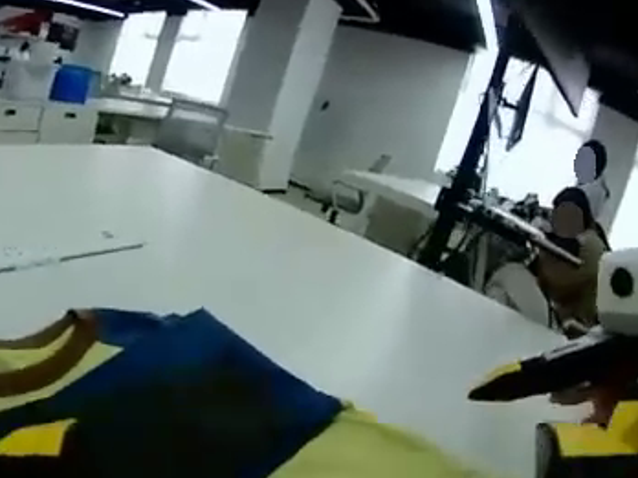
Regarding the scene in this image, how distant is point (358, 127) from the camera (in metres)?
5.183

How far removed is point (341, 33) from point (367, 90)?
39.84 inches

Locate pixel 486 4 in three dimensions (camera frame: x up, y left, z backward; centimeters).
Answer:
(222.8, -157.5, -289.5)

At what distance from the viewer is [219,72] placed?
5.389m

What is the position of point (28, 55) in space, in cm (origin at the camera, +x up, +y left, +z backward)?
(123.3, 184.4, -175.4)

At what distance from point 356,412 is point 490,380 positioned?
0.368ft

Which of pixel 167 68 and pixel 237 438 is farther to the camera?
pixel 167 68

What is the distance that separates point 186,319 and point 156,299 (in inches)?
2.00

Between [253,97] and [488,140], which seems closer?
[488,140]

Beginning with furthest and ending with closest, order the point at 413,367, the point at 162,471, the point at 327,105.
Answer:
1. the point at 327,105
2. the point at 413,367
3. the point at 162,471

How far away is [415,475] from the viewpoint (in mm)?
215

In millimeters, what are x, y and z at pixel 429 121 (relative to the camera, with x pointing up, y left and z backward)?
(1557, -1458, -4792)

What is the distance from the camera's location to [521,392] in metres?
0.258

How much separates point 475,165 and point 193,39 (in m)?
6.108

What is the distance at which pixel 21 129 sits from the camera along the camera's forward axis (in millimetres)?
1628

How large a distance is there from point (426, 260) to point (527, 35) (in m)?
0.596

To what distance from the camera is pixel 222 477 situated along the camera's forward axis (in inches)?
6.87

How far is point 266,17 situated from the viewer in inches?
166.22

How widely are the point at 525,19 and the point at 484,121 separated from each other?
29.6 cm

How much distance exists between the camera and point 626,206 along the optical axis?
3602mm

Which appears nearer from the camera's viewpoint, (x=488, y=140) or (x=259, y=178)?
(x=488, y=140)

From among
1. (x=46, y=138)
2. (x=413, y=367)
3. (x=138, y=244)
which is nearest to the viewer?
(x=413, y=367)

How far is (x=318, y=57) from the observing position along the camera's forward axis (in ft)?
14.925
